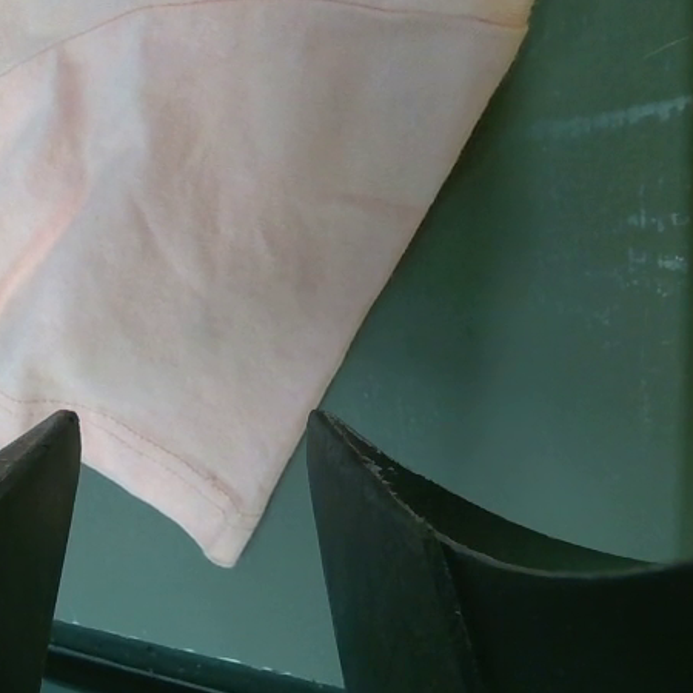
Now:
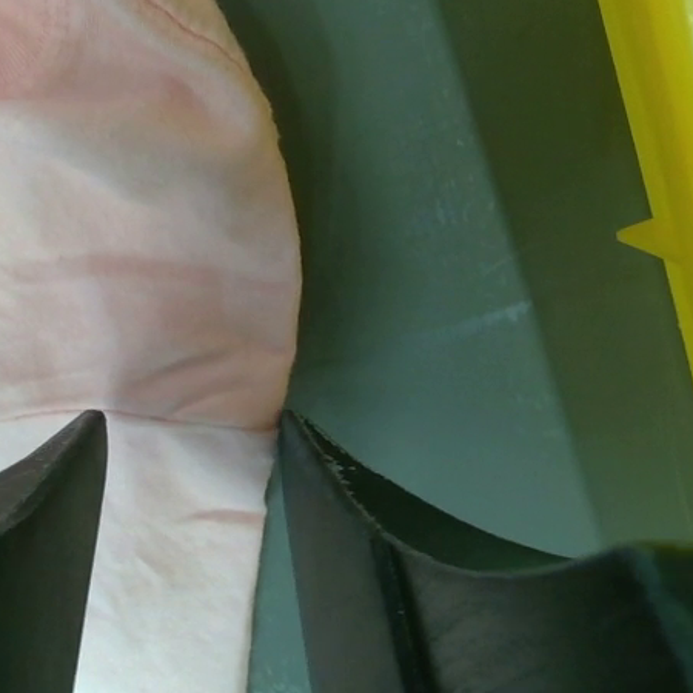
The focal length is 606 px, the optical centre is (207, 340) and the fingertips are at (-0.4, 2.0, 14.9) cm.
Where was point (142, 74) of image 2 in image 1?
out of view
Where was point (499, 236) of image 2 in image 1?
[681, 8]
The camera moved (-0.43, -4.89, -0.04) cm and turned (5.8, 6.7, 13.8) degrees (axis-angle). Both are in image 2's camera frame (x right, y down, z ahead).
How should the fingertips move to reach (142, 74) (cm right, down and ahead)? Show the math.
In image 1: out of view, so can't triangulate
Depth ≈ 13.3 cm
Right of the camera = (x - centre x) · depth / focal length = (142 - 207) · 13.3 / 606 = -1.4 cm
Down from the camera = (y - centre y) · depth / focal length = (74 - 340) · 13.3 / 606 = -5.8 cm
Offset = (right, down, depth) - fingertips = (-1.4, -5.8, 13.3) - (-0.4, 2.0, 14.9) = (-1.0, -7.8, -1.6) cm
Between the fingers? no
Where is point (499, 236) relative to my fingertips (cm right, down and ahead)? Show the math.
In image 1: (681, 8)
Lens distortion: small
Corrected for the turn = (681, 8) rotated by (-5.8, -6.7, -13.8) degrees = (483, 21)
Parallax in y = 21 - 236 = -215 px
Pixels from centre = 21 - 340 = -319 px
Depth = (focal length · move down - pixels from centre · move ahead) / parallax = (606 · (-4.89) - (-319) · (-0.04)) / (-215) = (-2963.34 - 12.76) / (-215) = -2976.1 / (-215) = 13.8 cm
Right of the camera = (x - centre x) · depth / focal length = (499 - 207) · 13.8 / 606 = 6.6 cm
Down from the camera = (y - centre y) · depth / focal length = (236 - 340) · 13.8 / 606 = -2.4 cm
Offset = (right, down, depth) - fingertips = (6.6, -2.4, 13.8) - (-0.4, 2.0, 14.9) = (7.0, -4.4, -1.1) cm
Between the fingers? no
